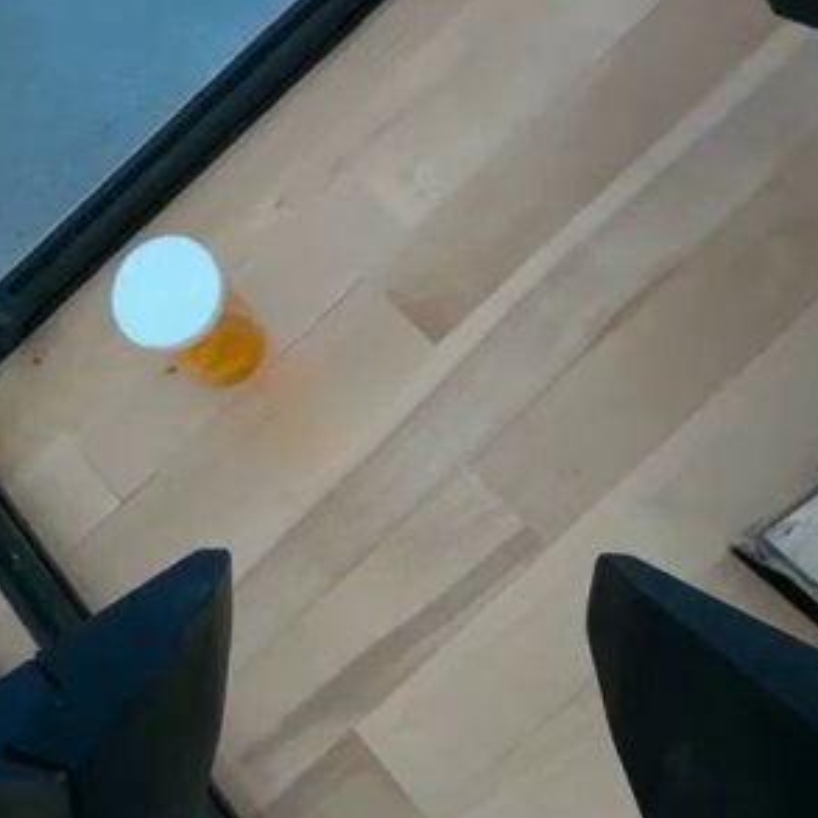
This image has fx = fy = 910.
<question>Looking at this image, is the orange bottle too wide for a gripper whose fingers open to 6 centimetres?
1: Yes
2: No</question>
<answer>2</answer>
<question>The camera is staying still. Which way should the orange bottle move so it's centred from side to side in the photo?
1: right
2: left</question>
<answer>1</answer>
